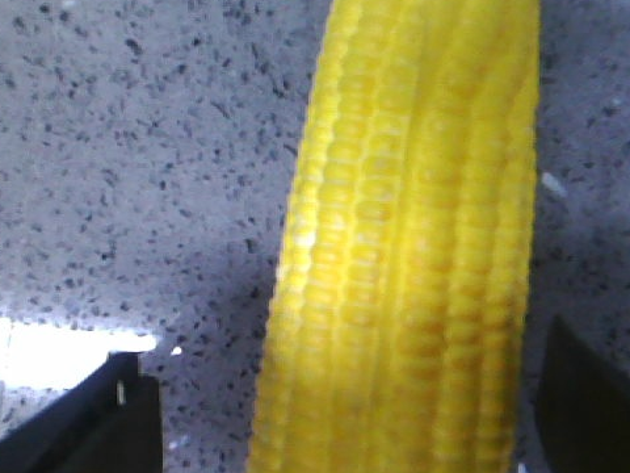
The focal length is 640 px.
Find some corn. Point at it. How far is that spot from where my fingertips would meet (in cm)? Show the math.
Where the fingertips would meet: pixel (349, 394), depth: about 11.7 cm
Corn: pixel (385, 417), depth: about 11.1 cm
Forward = object depth - fingertip depth = 11.1 - 11.7 = -0.6 cm
Right of the fingertips: about 0.6 cm
Down from the fingertips: about 0.2 cm
Distance = sqrt(forward^2 + right^2 + down^2) = sqrt((-0.6)^2 + 0.6^2 + 0.2^2) = 0.9 cm
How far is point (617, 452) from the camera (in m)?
0.09
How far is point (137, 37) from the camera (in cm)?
15.5
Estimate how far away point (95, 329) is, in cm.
15.3
